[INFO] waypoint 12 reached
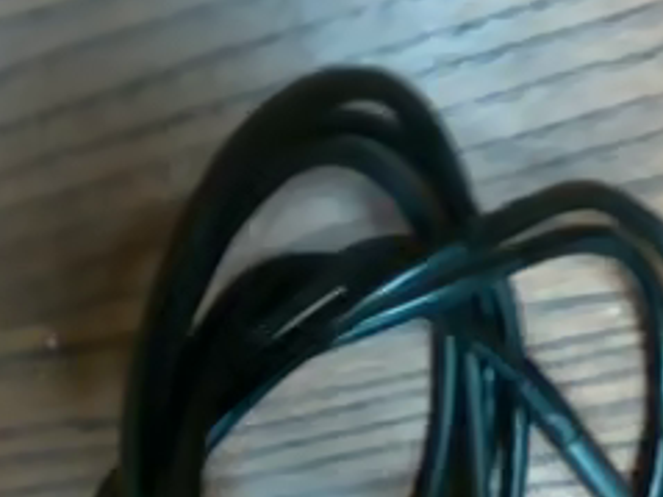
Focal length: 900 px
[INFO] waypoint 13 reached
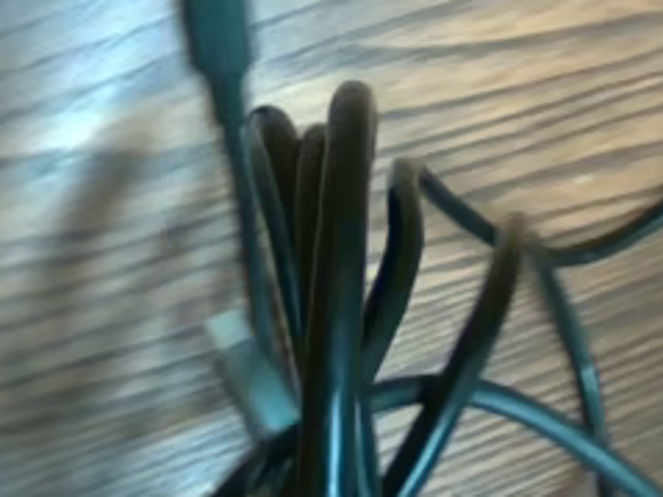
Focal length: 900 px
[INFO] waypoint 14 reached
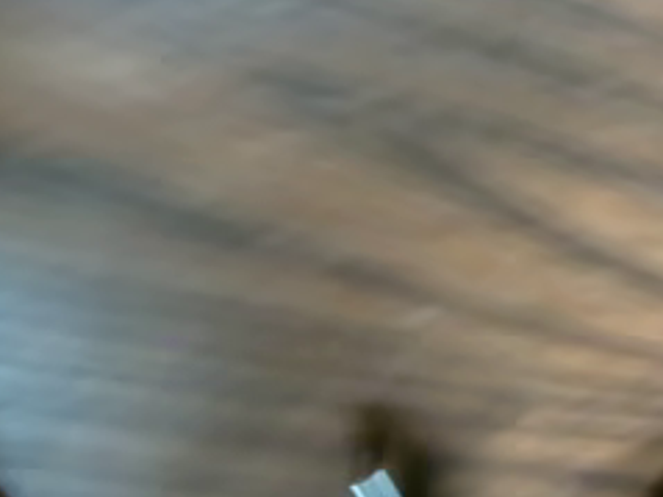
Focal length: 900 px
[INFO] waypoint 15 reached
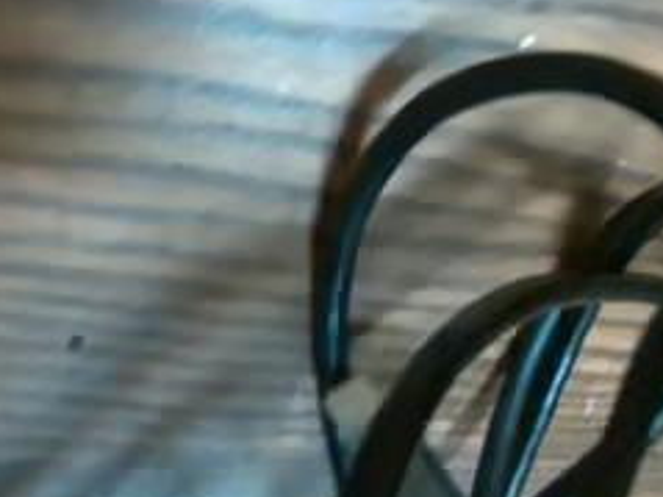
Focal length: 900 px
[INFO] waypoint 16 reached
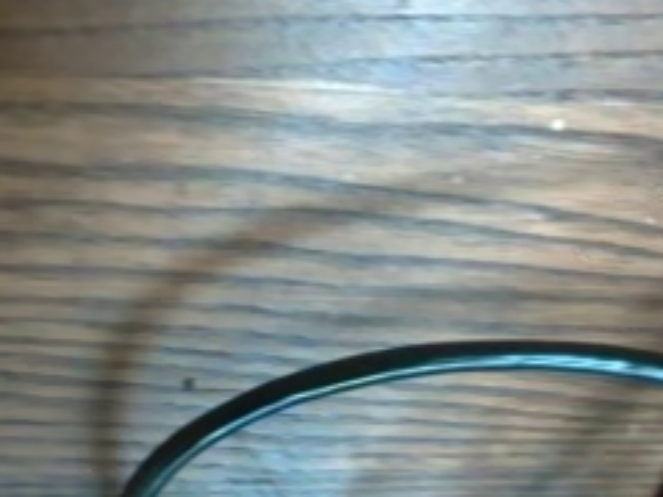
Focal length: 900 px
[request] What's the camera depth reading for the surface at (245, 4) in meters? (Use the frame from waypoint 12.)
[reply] 0.150 m
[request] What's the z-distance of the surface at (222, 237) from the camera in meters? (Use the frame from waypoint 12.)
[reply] 0.151 m
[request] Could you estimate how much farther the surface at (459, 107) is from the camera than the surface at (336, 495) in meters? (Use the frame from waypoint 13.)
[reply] 0.123 m
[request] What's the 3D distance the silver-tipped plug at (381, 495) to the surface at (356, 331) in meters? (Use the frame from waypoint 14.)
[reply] 0.028 m
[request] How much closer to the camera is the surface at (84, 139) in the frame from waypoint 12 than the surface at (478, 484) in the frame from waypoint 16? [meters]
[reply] 0.025 m
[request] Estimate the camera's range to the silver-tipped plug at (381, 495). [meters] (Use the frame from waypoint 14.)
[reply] 0.112 m
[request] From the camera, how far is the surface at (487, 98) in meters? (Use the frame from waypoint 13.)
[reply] 0.202 m
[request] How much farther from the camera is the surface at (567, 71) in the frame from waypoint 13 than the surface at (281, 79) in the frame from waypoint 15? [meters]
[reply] 0.082 m
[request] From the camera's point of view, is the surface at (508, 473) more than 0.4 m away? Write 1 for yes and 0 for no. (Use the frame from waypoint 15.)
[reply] 0
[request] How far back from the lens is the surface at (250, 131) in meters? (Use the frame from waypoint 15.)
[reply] 0.128 m
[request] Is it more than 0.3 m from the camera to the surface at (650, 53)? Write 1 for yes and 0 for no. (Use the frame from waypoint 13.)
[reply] 0
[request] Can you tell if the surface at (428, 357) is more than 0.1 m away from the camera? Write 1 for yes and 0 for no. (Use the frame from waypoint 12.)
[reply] 1
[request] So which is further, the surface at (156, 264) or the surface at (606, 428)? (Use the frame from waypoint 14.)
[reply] the surface at (606, 428)
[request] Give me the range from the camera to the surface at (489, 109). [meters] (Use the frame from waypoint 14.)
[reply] 0.089 m
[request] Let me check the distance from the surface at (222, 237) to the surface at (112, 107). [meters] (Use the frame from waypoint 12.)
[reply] 0.028 m
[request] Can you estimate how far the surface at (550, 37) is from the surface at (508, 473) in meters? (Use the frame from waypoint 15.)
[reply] 0.070 m
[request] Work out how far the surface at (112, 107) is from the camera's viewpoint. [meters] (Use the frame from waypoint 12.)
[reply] 0.151 m
